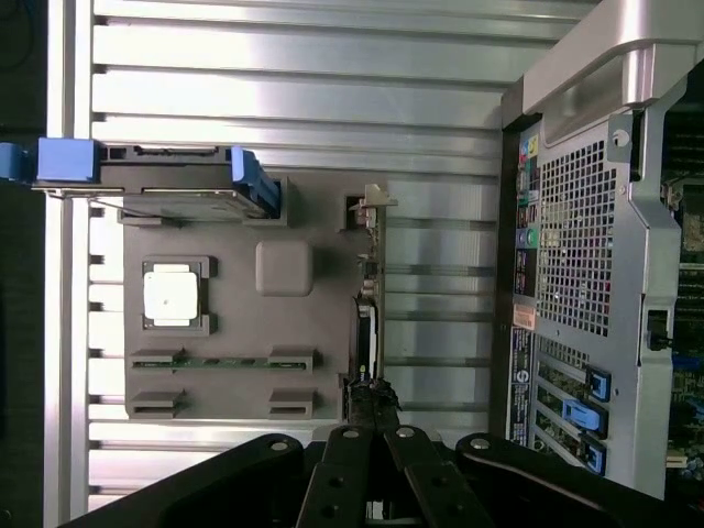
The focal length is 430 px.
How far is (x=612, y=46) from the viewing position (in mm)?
213

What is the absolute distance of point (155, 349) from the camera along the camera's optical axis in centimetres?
35.9

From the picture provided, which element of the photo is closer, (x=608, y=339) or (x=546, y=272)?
(x=608, y=339)

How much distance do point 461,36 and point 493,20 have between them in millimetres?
31

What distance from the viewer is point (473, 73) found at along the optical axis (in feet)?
1.197

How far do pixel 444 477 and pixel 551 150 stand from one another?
27.8 centimetres

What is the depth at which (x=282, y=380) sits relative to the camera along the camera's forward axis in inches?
14.32

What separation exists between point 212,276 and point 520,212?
10.08 inches

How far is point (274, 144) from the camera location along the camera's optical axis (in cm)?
36.5

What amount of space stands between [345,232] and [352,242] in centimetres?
1.0

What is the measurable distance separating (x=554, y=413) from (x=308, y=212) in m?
0.243

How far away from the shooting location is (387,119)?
366 mm

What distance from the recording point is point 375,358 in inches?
11.51

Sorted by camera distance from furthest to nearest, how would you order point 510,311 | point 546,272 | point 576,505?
point 510,311 → point 546,272 → point 576,505

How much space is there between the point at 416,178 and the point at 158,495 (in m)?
0.326

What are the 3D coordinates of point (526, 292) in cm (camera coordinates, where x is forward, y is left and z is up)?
(33.5, -13.6, -1.8)

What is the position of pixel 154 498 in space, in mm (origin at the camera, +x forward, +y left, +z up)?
(79, 36, -42)

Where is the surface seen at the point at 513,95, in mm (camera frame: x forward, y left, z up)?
(333, -126, 135)

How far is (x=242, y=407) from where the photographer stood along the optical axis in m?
0.365

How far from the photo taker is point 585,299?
0.835 feet

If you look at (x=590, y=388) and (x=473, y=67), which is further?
(x=473, y=67)

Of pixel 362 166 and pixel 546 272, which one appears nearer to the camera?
pixel 546 272

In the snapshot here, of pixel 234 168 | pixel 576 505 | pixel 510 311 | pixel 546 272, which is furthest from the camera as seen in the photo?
pixel 510 311
